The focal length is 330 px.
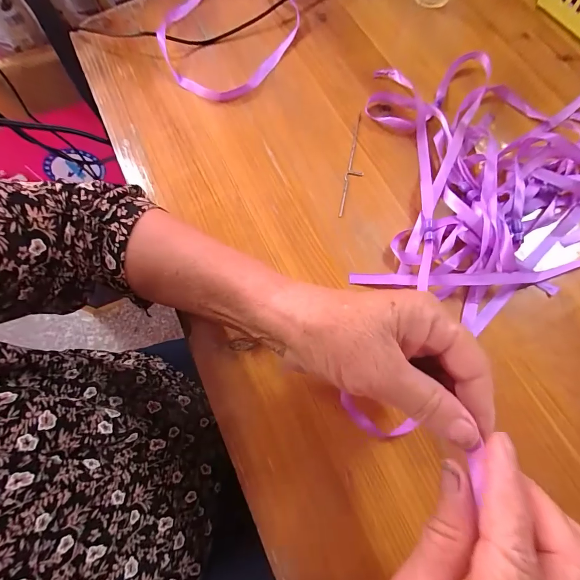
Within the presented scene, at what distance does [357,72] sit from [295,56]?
0.07 m

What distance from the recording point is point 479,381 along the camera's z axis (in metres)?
0.15

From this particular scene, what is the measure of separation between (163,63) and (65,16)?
19.5cm

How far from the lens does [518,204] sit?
0.901 feet

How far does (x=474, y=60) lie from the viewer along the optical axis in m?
0.33

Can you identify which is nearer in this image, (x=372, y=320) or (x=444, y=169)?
(x=372, y=320)

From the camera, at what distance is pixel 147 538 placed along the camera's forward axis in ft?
0.90

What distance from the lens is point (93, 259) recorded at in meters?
0.24

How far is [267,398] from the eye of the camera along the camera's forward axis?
258 mm

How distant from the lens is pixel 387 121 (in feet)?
1.07

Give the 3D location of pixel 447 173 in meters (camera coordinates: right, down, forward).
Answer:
(0.147, -0.106, 0.293)

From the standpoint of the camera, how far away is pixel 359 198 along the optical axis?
0.30 m

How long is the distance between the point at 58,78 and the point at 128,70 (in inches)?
5.83

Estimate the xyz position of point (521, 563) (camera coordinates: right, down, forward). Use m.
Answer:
(0.082, 0.097, 0.106)

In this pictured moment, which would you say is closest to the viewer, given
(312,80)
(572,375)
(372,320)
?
(372,320)

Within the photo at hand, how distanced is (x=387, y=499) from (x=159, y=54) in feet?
1.62

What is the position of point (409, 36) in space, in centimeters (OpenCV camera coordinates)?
(14.8, -30.7, 39.6)

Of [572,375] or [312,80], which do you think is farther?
[312,80]

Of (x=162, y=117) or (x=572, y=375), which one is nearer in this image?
(x=572, y=375)

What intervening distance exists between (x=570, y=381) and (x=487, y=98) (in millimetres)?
285

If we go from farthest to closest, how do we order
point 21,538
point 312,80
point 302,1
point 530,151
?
point 302,1
point 312,80
point 530,151
point 21,538

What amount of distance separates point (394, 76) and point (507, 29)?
0.545ft

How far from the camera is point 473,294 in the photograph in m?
0.26
